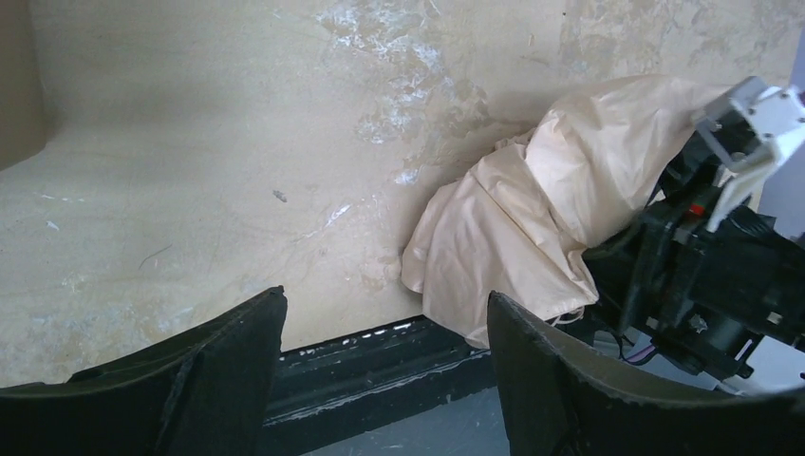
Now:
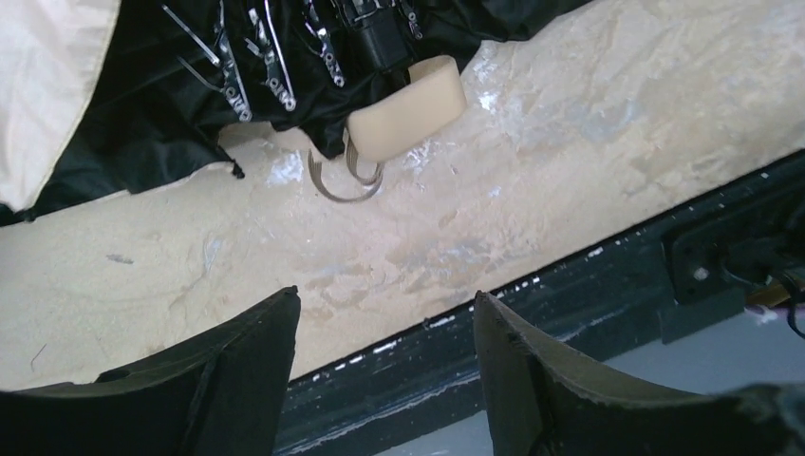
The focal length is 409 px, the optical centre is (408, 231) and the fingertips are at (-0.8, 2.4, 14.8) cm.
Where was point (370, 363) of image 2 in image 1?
[387, 338]
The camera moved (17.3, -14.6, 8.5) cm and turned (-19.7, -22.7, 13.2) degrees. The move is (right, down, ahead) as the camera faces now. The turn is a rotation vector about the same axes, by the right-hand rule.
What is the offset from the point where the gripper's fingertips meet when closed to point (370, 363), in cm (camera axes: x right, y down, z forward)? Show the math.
Match in image 1: (387, 338)
Lens distortion: small
Corrected for the turn = (387, 338) rotated by (19.7, 22.7, -13.2) degrees = (563, 179)
Disparity in x = 563 − 370 = 193 px
Pixels from centre = 563 − 408 = 155 px
Depth = (focal length × move right − pixels from centre × move ahead) ÷ disparity = (409 × 17.3 − 155 × 8.5) ÷ 193 = (7075.7 − 1317.5) ÷ 193 = 5758.2 ÷ 193 = 29.8 cm
Right of the camera = (x − centre x) × depth ÷ focal length = (370 − 408) × 29.8 ÷ 409 = -2.8 cm
Down from the camera = (y − centre y) × depth ÷ focal length = (363 − 231) × 29.8 ÷ 409 = 9.6 cm
From the fingertips = (right, down, depth) − fingertips = (-2.8, 9.6, 29.8) − (-0.8, 2.4, 14.8) = (-2.0, 7.2, 15.0) cm
Between the fingers? no
